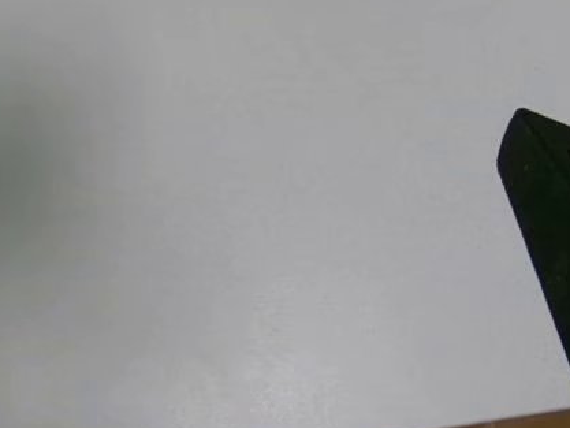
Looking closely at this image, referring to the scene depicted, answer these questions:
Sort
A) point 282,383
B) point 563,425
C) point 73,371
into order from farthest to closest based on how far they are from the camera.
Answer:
point 563,425
point 282,383
point 73,371

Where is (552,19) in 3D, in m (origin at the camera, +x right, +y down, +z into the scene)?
(0.095, -0.071, 0.350)

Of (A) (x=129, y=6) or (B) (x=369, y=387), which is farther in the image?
(B) (x=369, y=387)

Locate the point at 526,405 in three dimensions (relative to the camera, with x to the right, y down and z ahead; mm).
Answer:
(82, 68, 344)

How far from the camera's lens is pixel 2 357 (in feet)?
0.96

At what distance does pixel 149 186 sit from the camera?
1.009ft

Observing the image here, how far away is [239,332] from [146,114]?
0.08 meters

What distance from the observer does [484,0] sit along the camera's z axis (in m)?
0.34

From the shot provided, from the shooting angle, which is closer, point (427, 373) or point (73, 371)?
point (73, 371)

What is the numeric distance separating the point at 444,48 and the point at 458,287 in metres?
0.09

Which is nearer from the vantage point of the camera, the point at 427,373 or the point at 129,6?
the point at 129,6

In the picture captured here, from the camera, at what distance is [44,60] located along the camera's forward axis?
0.30 metres

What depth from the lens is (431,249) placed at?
336 millimetres

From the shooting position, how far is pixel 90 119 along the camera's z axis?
302 mm

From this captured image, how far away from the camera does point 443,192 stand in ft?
1.11

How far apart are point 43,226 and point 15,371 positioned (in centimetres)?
5.1

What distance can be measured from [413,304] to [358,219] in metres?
0.04

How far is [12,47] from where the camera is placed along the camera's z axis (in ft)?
0.97

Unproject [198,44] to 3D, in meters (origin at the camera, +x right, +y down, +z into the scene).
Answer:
(-0.031, -0.060, 0.313)

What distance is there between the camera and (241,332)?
316 millimetres

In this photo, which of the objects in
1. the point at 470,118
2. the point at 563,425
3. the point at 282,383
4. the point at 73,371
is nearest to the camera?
the point at 73,371

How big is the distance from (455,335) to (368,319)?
0.03m
